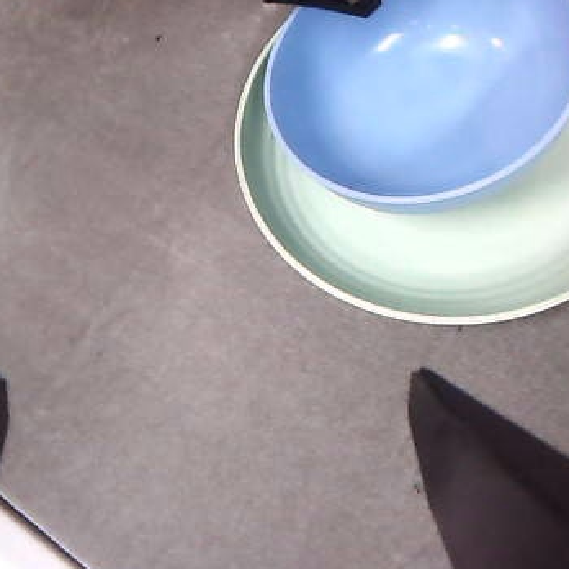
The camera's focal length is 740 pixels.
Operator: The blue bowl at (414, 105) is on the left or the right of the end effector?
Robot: right
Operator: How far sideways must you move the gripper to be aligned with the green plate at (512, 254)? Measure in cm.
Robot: right by 13.7
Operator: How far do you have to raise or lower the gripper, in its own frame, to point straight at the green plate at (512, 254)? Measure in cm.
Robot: down by 6.4
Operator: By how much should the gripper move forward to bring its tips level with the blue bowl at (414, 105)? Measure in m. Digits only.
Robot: 0.261
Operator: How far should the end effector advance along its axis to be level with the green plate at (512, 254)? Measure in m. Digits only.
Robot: 0.201
